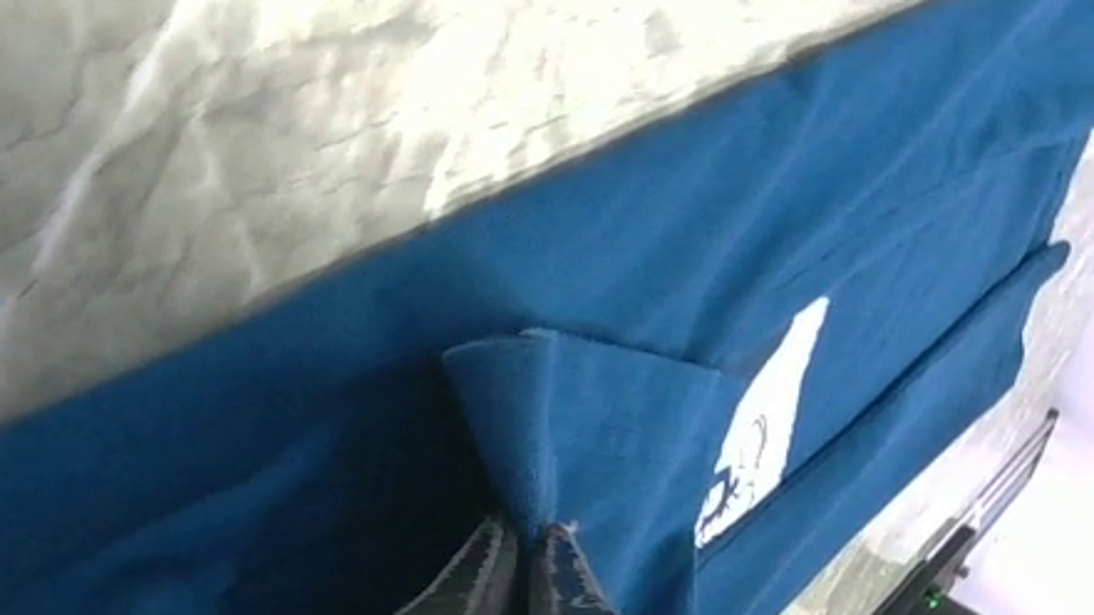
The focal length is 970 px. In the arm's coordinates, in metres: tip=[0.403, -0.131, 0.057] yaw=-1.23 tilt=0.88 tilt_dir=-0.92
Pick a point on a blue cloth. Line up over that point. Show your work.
Blue cloth: at (698, 345)
Going straight down, the gripper lands at: (364, 437)
Offset right in the image ~ 0.101 m
Offset up in the image ~ -0.028 m (as if seen from straight overhead; perspective puts the point's pixel above the landing spot)
Image right, in the arm's axes = (cos(yaw), sin(yaw)) = (cos(-1.23), sin(-1.23)) = (0.334, -0.942)
Image up, in the arm's axes = (-sin(yaw), cos(yaw)) = (0.942, 0.334)
Move = offset right * image right + offset up * image up = 0.101 * (0.334, -0.942) + (-0.028) * (0.942, 0.334) = (0.007, -0.104) m
New position = tip + move = (0.403, -0.131) + (0.007, -0.104) = (0.410, -0.235) m
Length of the move = sqrt(0.007**2 + (-0.104)**2) = 0.104 m
Lined up to begin with (within 0.02 m)? 0.104 >= 0.02, so no
